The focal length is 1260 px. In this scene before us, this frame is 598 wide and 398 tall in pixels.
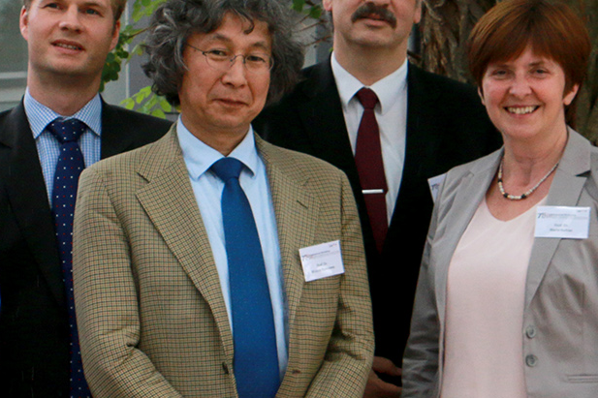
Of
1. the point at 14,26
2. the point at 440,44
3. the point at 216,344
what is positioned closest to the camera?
the point at 216,344

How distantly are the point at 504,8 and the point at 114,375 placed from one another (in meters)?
1.25

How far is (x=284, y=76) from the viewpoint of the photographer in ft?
10.1

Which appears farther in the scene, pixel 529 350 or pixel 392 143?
pixel 392 143

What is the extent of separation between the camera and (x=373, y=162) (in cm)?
346

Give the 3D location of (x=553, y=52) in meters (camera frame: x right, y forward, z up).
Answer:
(0.58, 2.95, 0.33)

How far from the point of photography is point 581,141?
299 cm

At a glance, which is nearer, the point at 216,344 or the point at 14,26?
the point at 216,344

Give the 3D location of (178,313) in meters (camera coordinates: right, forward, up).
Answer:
(-0.26, 2.74, -0.25)

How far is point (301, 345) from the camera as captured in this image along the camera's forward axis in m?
2.81

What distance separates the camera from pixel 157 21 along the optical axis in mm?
3006

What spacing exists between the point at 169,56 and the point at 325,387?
0.84 m

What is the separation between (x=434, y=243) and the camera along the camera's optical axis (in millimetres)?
3055

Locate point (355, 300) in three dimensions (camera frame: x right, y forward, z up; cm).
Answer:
(13, 295, -24)

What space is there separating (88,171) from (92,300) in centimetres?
33

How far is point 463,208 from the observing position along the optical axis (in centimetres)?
304

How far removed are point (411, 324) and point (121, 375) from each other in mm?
824

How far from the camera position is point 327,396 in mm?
2792

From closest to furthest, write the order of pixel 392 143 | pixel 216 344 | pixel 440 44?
1. pixel 216 344
2. pixel 392 143
3. pixel 440 44

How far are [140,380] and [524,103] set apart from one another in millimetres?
1082

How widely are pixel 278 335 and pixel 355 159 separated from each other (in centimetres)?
77

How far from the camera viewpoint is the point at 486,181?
306 centimetres

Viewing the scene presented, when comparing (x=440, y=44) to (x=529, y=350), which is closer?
(x=529, y=350)
